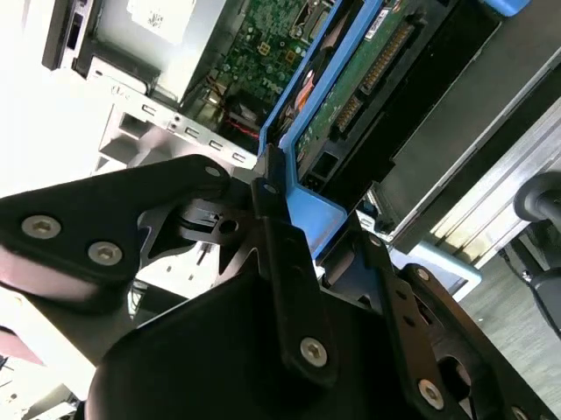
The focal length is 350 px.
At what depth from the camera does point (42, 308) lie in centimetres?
6.6

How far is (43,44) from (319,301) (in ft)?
0.946

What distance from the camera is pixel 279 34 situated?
15.28 inches

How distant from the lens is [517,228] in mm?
543

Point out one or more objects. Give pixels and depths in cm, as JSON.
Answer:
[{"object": "disk", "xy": [359, 87], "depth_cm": 12.4}]

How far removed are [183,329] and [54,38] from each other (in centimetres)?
27.8

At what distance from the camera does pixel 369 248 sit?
0.400 feet

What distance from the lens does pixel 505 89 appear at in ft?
0.980

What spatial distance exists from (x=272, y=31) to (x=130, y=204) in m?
0.361

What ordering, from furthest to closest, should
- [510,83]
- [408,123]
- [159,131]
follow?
[159,131] → [510,83] → [408,123]

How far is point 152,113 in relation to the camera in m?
0.280

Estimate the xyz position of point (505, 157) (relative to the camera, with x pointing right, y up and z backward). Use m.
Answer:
(0.317, 0.069, -0.483)

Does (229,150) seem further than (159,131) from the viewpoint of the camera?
No

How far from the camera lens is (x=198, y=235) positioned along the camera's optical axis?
0.112 metres

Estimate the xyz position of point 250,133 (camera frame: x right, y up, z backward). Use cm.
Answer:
(-2.5, 6.3, -29.7)

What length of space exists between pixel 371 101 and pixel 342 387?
0.309 ft

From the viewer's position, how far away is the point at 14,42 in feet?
1.335

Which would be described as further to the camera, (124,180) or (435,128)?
(435,128)
